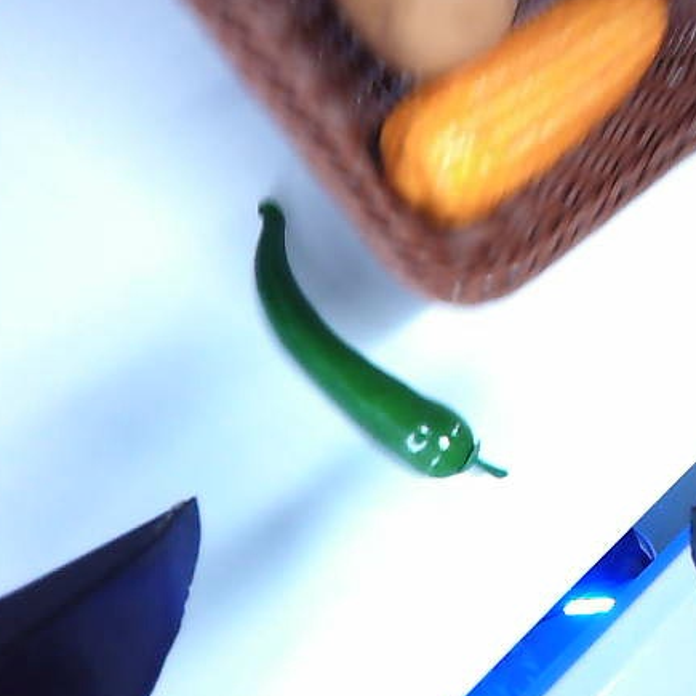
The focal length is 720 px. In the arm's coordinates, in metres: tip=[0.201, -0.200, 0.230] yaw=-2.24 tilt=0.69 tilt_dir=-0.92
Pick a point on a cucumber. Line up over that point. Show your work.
Cucumber: pixel (349, 367)
Where the gripper would land: (360, 571)
Offset right in the image ≈ -0.010 m
Offset up in the image ≈ 0.082 m
Image right, in the arm's axes = (cos(yaw), sin(yaw)) = (cos(-2.24), sin(-2.24)) = (-0.620, -0.784)
Image up, in the arm's axes = (-sin(yaw), cos(yaw)) = (0.784, -0.620)
Move = offset right × image right + offset up × image up = -0.010 × (-0.620, -0.784) + 0.082 × (0.784, -0.620) = (0.070, -0.043) m
Target = tip + move = (0.201, -0.200) + (0.070, -0.043) = (0.271, -0.243) m
Distance to move = √(0.070² + (-0.043)²) = 0.082 m
Lined up before the move (within 0.02 m)? 0.082 ≥ 0.02, so no
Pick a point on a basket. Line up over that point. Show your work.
Basket: pixel (565, 231)
Where the gripper would land: (360, 571)
Offset right in the image ≈ 0.062 m
Offset up in the image ≈ 0.115 m
Image right, in the arm's axes = (cos(yaw), sin(yaw)) = (cos(-2.24), sin(-2.24)) = (-0.620, -0.784)
Image up, in the arm's axes = (-sin(yaw), cos(yaw)) = (0.784, -0.620)
Move = offset right × image right + offset up × image up = 0.062 × (-0.620, -0.784) + 0.115 × (0.784, -0.620) = (0.052, -0.120) m
Target = tip + move = (0.201, -0.200) + (0.052, -0.120) = (0.253, -0.320) m
Distance to move = √(0.052² + (-0.120)²) = 0.131 m
Lined up before the move (within 0.02 m)? 0.131 ≥ 0.02, so no
